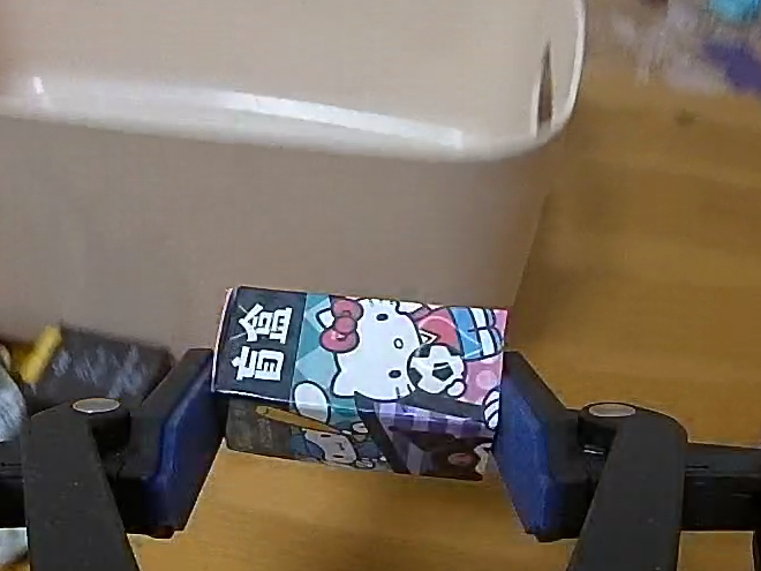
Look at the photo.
Which one would leave more free room on a small plate if set down on it, the small colourful printed box @ [353, 382] or the beige plastic bin @ [155, 38]? Answer: the small colourful printed box
To keep the part of the beige plastic bin @ [155, 38] in view, which half of the photo should you cover, the left or right? Answer: right
If you pull the beige plastic bin @ [155, 38] toward the centre of the photo, on which side of it are you, right or left? Answer: right
